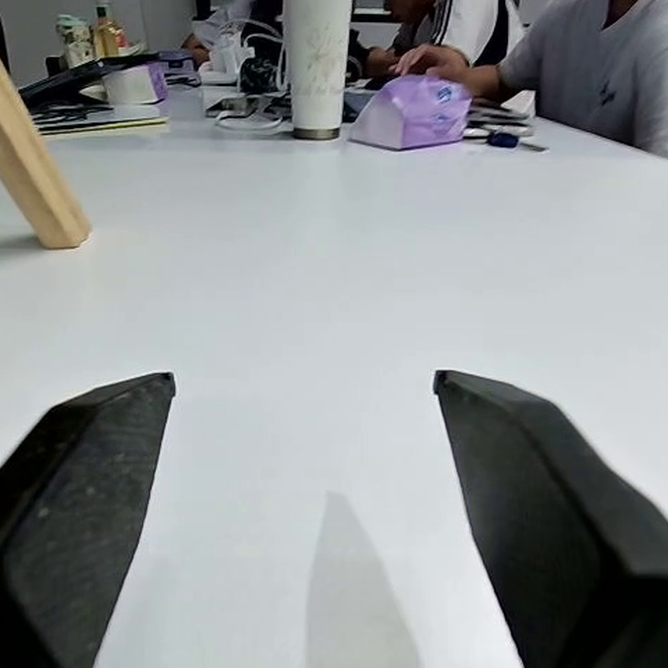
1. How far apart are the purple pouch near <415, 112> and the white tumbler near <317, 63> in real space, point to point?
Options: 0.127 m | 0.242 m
0.127 m
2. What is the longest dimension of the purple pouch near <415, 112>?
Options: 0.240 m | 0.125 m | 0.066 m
0.125 m
